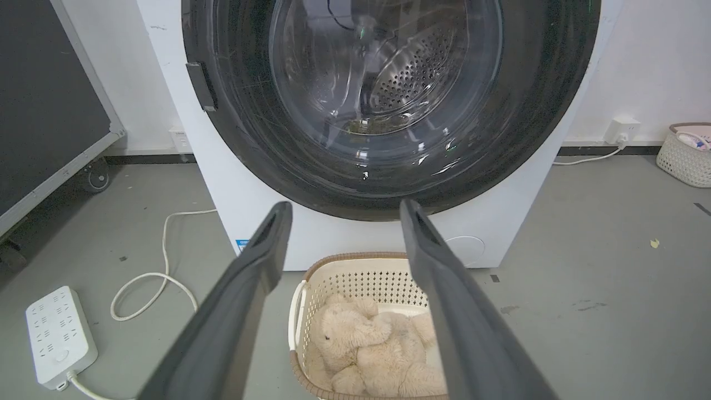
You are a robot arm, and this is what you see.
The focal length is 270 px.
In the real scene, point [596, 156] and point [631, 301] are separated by 685 mm, point to point.
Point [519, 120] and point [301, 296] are 437 mm apart.
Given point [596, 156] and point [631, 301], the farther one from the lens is point [596, 156].
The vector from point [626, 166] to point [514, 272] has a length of 796 mm.
